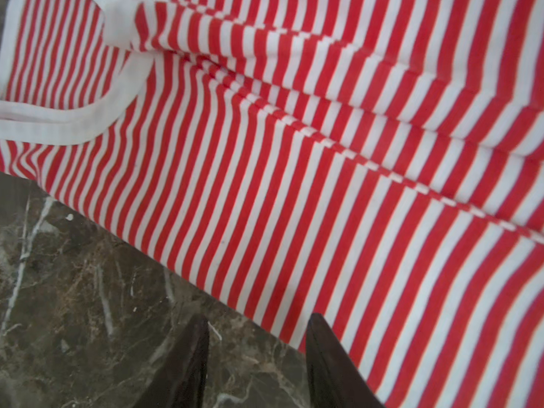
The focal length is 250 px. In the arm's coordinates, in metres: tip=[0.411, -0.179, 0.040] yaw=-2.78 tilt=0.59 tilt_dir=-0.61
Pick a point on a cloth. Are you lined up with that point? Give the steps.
Cloth: at (340, 135)
Spot straight below the gripper: (273, 302)
Error right in the picture: about 0.031 m
Error up in the picture: about 0.071 m
Picture right, in the arm's axes = (cos(yaw), sin(yaw)) = (cos(-2.78), sin(-2.78)) = (-0.935, -0.354)
Picture up, in the arm's axes = (-sin(yaw), cos(yaw)) = (0.354, -0.935)
Move = error right * picture right + error up * picture up = 0.031 * (-0.935, -0.354) + 0.071 * (0.354, -0.935) = (-0.004, -0.077) m
Target = tip + move = (0.411, -0.179) + (-0.004, -0.077) = (0.407, -0.256) m
Distance to move = sqrt((-0.004)^2 + (-0.077)^2) = 0.077 m
Lined up (within 0.02 m)? 0.077 >= 0.02, so no
